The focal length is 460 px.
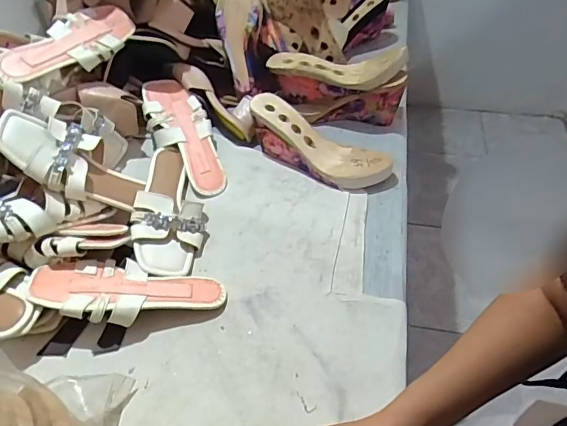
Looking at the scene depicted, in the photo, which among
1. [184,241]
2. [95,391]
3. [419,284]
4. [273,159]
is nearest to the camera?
[95,391]

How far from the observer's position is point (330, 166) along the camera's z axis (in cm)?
72.3

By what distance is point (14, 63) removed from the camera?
0.657 m

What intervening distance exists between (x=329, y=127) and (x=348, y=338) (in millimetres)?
399

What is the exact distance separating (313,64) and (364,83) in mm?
97

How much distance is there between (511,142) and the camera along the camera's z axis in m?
1.753

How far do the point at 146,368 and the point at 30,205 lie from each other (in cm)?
26.2

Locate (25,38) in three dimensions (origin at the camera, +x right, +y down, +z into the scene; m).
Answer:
(-0.419, -0.283, 0.749)

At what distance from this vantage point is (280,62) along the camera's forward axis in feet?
2.648

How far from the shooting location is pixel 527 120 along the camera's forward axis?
1816mm

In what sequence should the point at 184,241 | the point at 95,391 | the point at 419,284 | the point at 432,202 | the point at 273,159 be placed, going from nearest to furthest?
the point at 95,391, the point at 184,241, the point at 273,159, the point at 419,284, the point at 432,202

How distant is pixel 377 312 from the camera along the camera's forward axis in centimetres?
58.2

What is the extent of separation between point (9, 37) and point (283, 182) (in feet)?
1.549

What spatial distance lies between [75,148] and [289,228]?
322 mm

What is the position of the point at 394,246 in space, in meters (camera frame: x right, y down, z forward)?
(0.156, 0.047, 0.647)

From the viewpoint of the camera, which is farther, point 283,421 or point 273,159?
point 273,159

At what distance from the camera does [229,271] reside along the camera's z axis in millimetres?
636

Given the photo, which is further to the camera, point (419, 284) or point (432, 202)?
point (432, 202)

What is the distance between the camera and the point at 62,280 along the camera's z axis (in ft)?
1.910

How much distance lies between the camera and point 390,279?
0.612 m

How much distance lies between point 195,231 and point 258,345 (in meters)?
0.194

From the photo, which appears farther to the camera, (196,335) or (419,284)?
(419,284)

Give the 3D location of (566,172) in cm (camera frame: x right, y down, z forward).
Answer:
(105.6, -15.1, 172.5)
